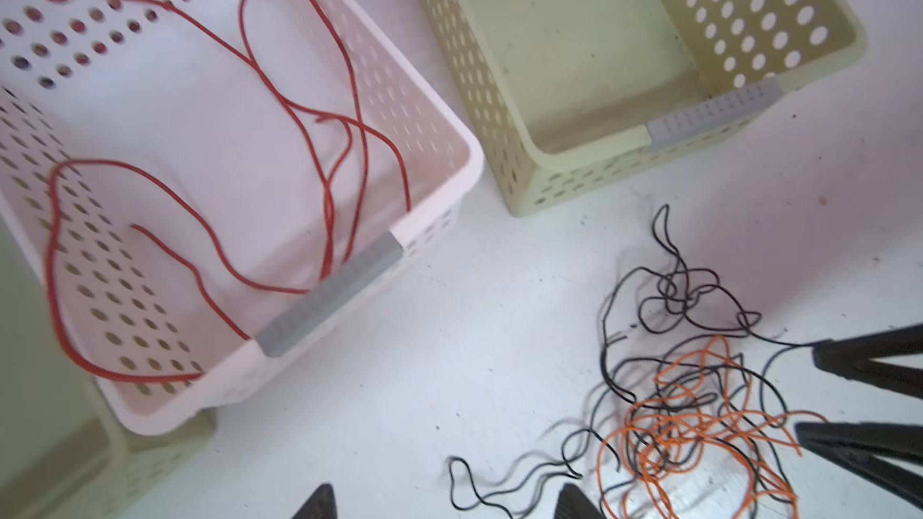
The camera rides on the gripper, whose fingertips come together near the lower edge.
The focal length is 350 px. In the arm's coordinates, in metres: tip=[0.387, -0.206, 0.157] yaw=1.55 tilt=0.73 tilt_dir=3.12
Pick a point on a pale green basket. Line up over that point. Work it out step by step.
Pale green basket: at (602, 84)
Going straight down, the gripper lands at: (442, 449)
Gap right in the picture ≈ 0.130 m
Gap up in the picture ≈ 0.260 m
Picture right, in the arm's axes = (cos(yaw), sin(yaw)) = (cos(1.55), sin(1.55)) = (0.021, 1.000)
Picture up, in the arm's axes = (-sin(yaw), cos(yaw)) = (-1.000, 0.021)
Move = gap right · picture right + gap up · picture up = 0.130 · (0.021, 1.000) + 0.260 · (-1.000, 0.021) = (-0.257, 0.135) m
Goal = tip + move = (0.387, -0.206) + (-0.257, 0.135) = (0.130, -0.071) m
Distance to move = √((-0.257)² + 0.135²) = 0.290 m
Lined up already (within 0.02 m)? 0.290 ≥ 0.02, so no
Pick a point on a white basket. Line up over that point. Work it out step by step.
White basket: at (166, 106)
Going straight down, the gripper lands at: (442, 449)
Gap right in the picture ≈ -0.217 m
Gap up in the picture ≈ 0.241 m
Picture right, in the arm's axes = (cos(yaw), sin(yaw)) = (cos(1.55), sin(1.55)) = (0.021, 1.000)
Picture up, in the arm's axes = (-sin(yaw), cos(yaw)) = (-1.000, 0.021)
Move = gap right · picture right + gap up · picture up = -0.217 · (0.021, 1.000) + 0.241 · (-1.000, 0.021) = (-0.246, -0.212) m
Goal = tip + move = (0.387, -0.206) + (-0.246, -0.212) = (0.141, -0.418) m
Distance to move = √((-0.246)² + (-0.212)²) = 0.325 m
Lined up already (within 0.02 m)? 0.325 ≥ 0.02, so no
